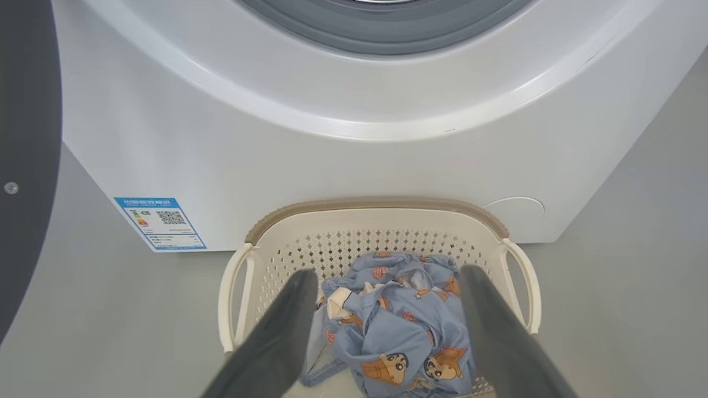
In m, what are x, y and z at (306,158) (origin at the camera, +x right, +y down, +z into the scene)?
(-0.047, -0.039, 0.371)

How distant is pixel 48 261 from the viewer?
0.513 m

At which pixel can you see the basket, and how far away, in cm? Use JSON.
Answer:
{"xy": [369, 241], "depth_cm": 45.7}

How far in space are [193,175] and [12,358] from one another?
312 mm

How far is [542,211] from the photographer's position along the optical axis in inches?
17.85

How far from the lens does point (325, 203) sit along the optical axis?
413 mm

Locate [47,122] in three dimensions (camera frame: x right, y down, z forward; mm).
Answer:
(-177, -44, 228)

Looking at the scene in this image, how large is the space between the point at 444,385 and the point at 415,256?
0.163 meters

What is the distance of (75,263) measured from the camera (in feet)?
1.682

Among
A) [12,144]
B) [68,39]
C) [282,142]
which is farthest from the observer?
[282,142]

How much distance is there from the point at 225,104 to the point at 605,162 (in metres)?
0.394

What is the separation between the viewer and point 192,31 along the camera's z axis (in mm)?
286

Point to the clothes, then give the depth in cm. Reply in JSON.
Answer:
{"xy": [397, 325], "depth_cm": 35.9}

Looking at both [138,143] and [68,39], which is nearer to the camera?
[68,39]

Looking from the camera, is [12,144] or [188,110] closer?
[12,144]

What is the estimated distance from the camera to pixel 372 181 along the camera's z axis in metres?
0.400

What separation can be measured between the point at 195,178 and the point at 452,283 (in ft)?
1.004

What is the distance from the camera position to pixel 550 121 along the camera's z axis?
0.338 metres

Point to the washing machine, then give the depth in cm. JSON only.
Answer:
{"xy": [369, 156], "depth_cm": 37.1}

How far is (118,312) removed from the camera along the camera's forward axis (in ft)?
1.543
